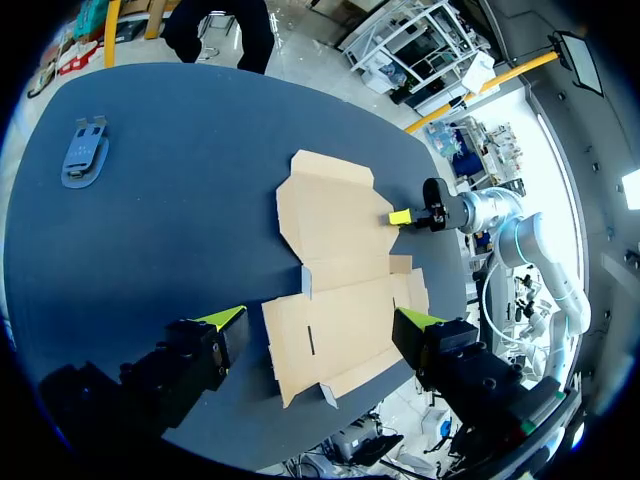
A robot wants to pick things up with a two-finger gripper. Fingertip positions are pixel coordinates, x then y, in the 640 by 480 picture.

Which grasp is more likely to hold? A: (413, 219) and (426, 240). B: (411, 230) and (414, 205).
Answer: B

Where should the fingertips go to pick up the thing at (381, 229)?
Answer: [[404, 203], [405, 233]]

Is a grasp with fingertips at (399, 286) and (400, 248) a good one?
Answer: Yes

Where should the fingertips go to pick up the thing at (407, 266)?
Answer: [[396, 248], [400, 281]]

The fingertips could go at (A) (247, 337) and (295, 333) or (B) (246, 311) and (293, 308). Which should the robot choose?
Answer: A

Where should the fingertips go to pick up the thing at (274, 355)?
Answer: [[243, 345], [295, 332]]

